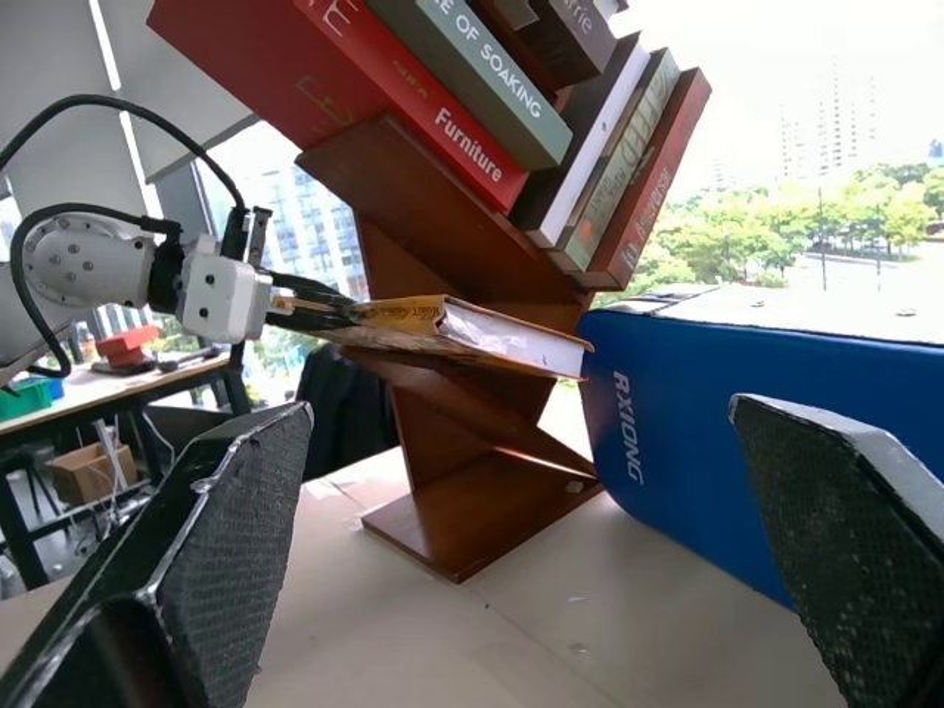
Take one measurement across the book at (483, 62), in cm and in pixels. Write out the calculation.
True size ~ 3.9 cm
Edge pixels: (452, 92), (501, 46)
Size in pixels = sqrt((501 - 452)**2 + (92 - 46)**2) = 67 px
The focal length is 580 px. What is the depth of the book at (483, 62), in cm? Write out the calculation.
Distance = focal length * true size / size in pixels = 580 * 3.9 / 67 = 33.8 cm
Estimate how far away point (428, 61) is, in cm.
35.1
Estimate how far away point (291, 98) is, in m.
0.383
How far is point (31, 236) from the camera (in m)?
0.347
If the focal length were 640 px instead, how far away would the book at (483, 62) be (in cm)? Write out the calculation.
Distance = focal length * true size / size in pixels = 640 * 3.9 / 67 = 37.3 cm
